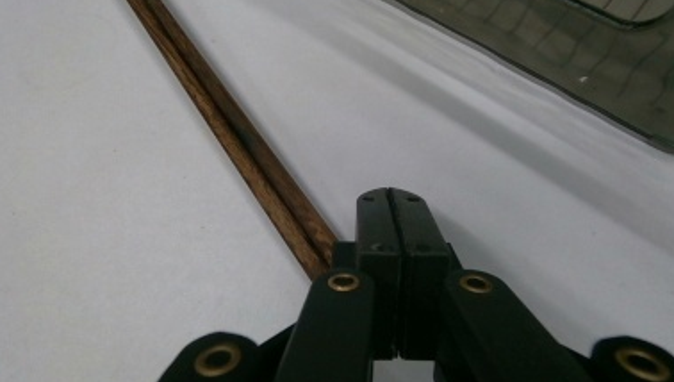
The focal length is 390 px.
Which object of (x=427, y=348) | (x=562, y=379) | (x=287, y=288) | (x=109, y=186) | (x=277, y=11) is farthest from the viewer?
(x=277, y=11)

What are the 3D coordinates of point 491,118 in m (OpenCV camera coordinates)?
(0.051, -0.024, 0.126)

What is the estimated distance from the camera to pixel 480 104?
0.423ft

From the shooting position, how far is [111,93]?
0.148m

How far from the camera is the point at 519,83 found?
0.428 feet

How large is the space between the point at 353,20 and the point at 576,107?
0.281 ft

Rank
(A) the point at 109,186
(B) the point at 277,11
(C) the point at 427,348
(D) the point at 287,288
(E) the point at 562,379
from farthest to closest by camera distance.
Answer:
1. (B) the point at 277,11
2. (A) the point at 109,186
3. (D) the point at 287,288
4. (C) the point at 427,348
5. (E) the point at 562,379

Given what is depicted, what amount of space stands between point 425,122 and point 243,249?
71mm

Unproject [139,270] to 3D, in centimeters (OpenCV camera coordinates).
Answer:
(-5.9, 2.4, 11.8)

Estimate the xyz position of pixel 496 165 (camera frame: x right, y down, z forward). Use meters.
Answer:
(0.050, -0.008, 0.119)

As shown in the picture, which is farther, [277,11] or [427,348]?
[277,11]

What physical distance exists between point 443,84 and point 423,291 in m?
0.086

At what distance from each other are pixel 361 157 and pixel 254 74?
5.4cm

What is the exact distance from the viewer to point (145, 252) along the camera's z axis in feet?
0.395

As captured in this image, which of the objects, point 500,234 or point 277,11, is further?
point 277,11

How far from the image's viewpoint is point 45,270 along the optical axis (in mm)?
122

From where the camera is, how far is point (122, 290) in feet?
0.381

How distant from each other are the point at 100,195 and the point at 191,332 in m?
0.058

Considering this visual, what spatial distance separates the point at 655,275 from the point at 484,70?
0.081m

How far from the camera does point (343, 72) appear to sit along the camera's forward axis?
0.460 ft

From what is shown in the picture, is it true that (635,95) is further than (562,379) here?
Yes

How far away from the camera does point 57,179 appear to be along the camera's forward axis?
0.135 m

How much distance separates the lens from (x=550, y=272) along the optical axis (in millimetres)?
105
